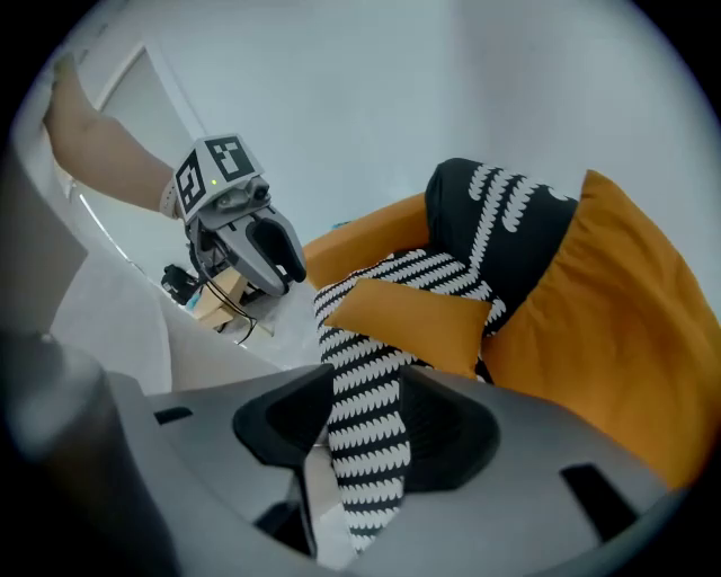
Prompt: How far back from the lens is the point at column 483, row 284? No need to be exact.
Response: 45 cm

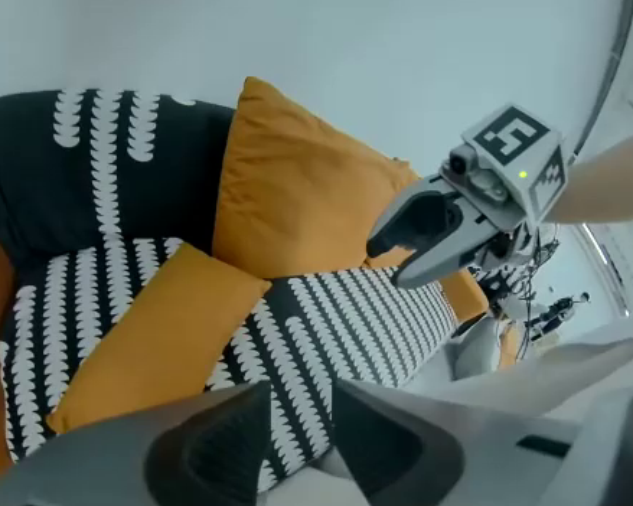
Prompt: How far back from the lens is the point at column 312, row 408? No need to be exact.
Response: 36 cm

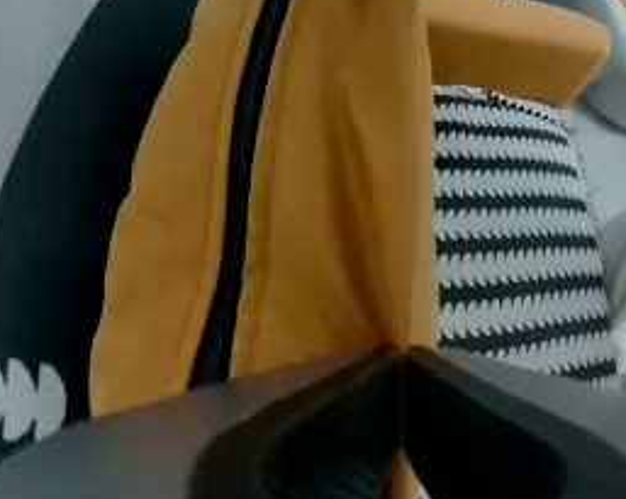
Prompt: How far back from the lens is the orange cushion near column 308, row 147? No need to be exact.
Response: 13 cm

